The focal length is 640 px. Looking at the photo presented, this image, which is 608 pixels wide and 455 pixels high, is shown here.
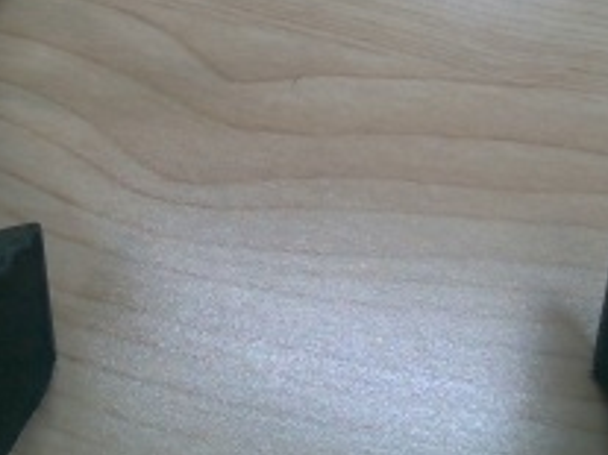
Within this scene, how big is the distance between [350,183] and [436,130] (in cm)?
2.1

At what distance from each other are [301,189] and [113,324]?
0.133 ft

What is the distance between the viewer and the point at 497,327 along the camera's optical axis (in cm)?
10.8

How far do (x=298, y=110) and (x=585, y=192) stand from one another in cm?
5.6

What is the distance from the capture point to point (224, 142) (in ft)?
0.39

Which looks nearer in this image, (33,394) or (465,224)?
(33,394)

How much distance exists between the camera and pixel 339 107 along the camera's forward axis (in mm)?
125

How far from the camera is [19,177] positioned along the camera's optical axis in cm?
11.4

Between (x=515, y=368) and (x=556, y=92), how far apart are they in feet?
0.19

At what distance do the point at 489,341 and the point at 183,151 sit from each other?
0.209ft

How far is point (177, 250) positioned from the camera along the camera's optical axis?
110 mm

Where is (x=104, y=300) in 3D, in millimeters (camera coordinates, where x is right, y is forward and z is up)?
(-34, 106, -12)

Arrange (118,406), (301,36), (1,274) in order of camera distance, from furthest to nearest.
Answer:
(301,36) > (118,406) > (1,274)

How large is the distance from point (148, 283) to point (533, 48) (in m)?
0.09

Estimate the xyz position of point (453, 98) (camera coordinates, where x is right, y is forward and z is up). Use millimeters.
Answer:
(29, 128, 26)

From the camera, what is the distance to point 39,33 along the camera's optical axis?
12.9 cm

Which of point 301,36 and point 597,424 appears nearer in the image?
point 597,424

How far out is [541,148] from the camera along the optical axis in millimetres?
124

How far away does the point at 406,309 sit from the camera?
10.8 cm

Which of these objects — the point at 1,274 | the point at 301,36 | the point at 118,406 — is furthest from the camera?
the point at 301,36

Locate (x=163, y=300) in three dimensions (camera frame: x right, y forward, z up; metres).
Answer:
(-0.024, 0.106, -0.012)

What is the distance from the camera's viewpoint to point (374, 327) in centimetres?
10.7

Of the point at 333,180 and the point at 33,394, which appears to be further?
the point at 333,180
